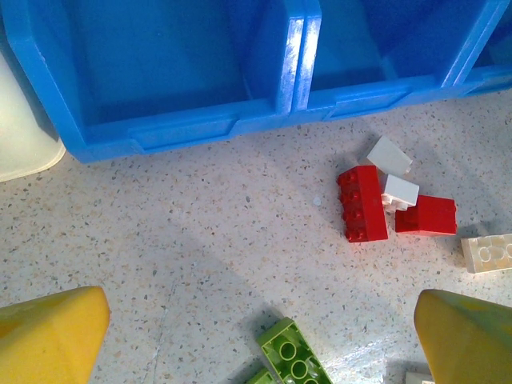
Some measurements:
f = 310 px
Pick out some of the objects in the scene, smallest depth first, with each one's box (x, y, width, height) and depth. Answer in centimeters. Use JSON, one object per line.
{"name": "white plastic container", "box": [0, 21, 66, 161], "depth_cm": 19.6}
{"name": "green toy brick", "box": [258, 318, 74, 66], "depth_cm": 22.7}
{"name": "red toy brick", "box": [338, 166, 50, 76], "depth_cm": 25.6}
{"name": "blue plastic bin", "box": [0, 0, 305, 162], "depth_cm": 25.8}
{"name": "white toy brick", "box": [380, 174, 39, 38], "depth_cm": 26.5}
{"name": "red toy brick", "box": [395, 195, 62, 41], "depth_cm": 26.8}
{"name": "white toy brick", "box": [462, 234, 50, 40], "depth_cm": 28.7}
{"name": "white toy brick", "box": [361, 136, 51, 41], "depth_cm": 28.8}
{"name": "blue plastic bin", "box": [286, 0, 223, 125], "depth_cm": 32.2}

